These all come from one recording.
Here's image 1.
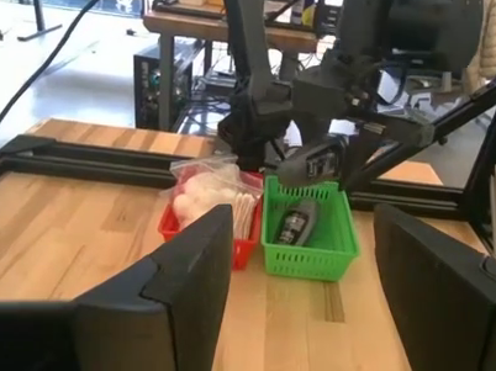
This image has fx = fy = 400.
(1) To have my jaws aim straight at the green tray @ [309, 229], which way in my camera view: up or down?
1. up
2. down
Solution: 2
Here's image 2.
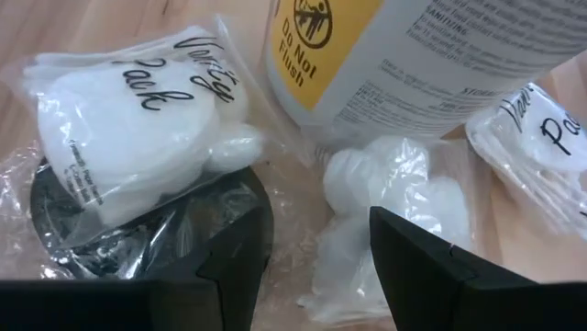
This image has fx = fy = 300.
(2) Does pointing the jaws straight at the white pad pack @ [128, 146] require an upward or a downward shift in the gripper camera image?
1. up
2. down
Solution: 1
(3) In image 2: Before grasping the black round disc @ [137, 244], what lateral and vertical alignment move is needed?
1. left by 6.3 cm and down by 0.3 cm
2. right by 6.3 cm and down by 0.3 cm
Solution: 1
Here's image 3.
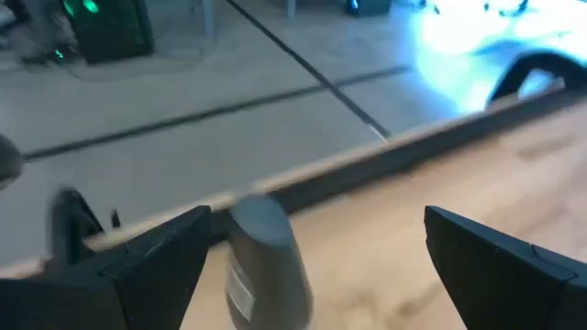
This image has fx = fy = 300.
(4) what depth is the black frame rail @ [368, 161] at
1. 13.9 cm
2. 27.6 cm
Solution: 2
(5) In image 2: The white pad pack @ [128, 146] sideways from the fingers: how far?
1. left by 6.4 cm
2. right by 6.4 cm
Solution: 1
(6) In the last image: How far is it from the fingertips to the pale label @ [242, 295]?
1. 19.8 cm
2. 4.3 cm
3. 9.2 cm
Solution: 2
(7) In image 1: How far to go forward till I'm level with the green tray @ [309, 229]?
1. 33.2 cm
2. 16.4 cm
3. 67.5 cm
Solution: 1
